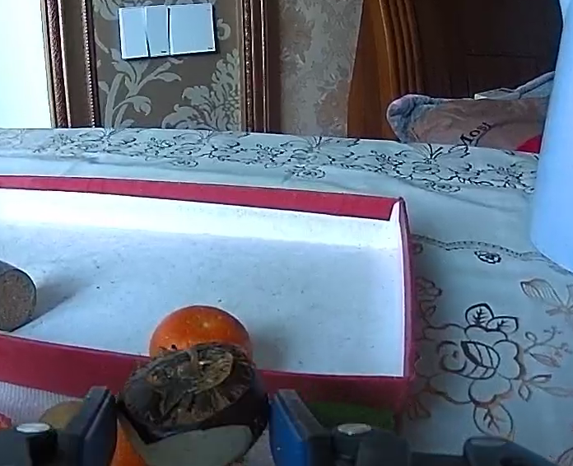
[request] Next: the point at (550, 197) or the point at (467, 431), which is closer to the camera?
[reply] The point at (467, 431) is nearer the lens.
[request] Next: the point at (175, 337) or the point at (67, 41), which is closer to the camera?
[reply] The point at (175, 337) is nearer the lens.
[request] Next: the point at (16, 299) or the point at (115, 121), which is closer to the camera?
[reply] The point at (16, 299) is nearer the lens.
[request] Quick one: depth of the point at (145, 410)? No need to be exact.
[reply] 13 cm from the camera.
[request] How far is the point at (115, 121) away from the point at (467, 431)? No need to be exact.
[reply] Roughly 91 cm in a straight line.
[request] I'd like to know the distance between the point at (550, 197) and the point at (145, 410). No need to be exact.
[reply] Just about 36 cm.
